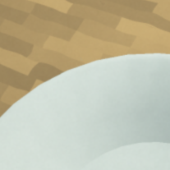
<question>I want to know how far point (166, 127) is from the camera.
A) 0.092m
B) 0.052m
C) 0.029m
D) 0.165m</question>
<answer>D)</answer>
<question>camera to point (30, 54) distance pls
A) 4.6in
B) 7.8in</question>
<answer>B)</answer>
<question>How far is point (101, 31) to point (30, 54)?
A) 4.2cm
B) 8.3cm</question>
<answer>A)</answer>
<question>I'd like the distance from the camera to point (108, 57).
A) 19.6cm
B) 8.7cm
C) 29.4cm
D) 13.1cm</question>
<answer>A)</answer>
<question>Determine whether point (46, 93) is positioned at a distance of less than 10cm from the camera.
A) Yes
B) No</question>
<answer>B)</answer>
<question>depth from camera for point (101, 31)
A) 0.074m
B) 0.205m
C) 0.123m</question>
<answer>B)</answer>
